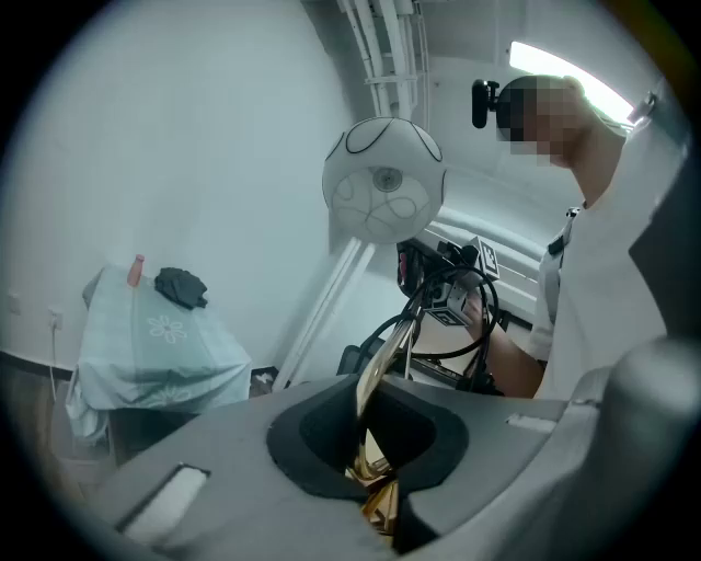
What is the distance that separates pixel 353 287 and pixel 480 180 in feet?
6.691

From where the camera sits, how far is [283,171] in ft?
3.239

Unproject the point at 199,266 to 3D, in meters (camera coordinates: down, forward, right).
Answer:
(-0.081, 0.749, -0.884)

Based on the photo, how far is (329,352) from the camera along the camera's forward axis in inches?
55.11

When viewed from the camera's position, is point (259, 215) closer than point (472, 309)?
No

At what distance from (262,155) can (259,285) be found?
3.026 ft

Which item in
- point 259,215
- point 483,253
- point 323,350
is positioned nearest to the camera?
point 483,253

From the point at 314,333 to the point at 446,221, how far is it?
144.3 centimetres

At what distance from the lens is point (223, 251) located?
0.858 meters

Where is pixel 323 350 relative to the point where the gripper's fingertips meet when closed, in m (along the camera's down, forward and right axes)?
(0.568, 1.295, -0.274)

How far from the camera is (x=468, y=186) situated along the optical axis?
1.570m

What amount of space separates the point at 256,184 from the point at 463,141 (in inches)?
91.64

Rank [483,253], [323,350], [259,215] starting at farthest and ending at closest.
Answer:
[323,350], [259,215], [483,253]

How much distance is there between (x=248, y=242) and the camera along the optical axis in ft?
3.230

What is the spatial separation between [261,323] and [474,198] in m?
2.569

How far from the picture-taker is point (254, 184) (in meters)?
0.861

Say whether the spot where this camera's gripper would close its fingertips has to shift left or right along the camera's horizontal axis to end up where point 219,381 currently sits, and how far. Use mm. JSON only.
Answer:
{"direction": "left", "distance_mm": 510}

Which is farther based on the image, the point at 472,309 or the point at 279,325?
the point at 279,325

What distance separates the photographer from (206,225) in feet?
2.324

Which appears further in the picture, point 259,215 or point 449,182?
point 449,182

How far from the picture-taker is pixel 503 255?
109.3 cm

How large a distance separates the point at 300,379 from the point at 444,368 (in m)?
1.493

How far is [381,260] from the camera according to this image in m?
1.609

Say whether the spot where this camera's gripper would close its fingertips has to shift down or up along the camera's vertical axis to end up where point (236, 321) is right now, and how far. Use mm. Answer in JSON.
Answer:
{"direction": "down", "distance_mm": 258}

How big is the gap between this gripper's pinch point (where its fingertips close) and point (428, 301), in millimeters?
194

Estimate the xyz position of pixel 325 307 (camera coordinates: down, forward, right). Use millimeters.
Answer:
(236, 1446, -245)

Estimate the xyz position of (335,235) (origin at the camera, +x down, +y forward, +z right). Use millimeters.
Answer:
(-529, 1857, -204)
